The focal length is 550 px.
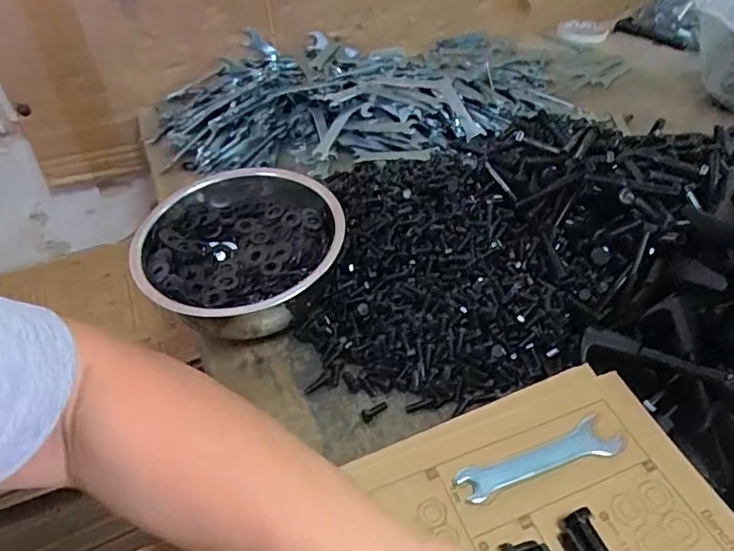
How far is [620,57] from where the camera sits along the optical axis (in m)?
0.95

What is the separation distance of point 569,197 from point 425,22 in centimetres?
57.7

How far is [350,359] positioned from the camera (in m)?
0.44

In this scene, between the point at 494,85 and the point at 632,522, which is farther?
the point at 494,85

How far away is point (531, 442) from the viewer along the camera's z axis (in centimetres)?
36.0

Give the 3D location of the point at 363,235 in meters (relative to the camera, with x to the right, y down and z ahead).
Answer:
(-0.003, -0.035, 0.493)

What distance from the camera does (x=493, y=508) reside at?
0.33 meters

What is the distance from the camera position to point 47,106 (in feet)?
2.40

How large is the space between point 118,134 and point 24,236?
22.6 cm

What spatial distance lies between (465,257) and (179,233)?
9.81 inches

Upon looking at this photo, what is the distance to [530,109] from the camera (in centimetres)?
72.1

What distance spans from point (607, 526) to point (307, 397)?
22.2 centimetres

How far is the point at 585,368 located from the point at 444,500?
0.496ft

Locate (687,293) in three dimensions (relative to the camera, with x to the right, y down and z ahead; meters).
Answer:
(0.240, 0.014, 0.404)

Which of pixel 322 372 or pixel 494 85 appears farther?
pixel 494 85

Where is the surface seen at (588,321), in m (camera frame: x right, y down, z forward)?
(0.177, 0.037, 0.435)

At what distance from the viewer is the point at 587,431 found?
0.36m

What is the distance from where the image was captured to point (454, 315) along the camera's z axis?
0.44 meters

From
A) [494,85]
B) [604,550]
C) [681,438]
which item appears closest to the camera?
[604,550]

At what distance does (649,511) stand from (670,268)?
0.19 m

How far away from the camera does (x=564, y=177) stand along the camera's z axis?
503 mm

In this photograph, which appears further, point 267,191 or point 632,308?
point 267,191

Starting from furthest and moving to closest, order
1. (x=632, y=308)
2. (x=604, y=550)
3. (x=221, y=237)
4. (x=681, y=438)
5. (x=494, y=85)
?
(x=494, y=85)
(x=221, y=237)
(x=632, y=308)
(x=681, y=438)
(x=604, y=550)
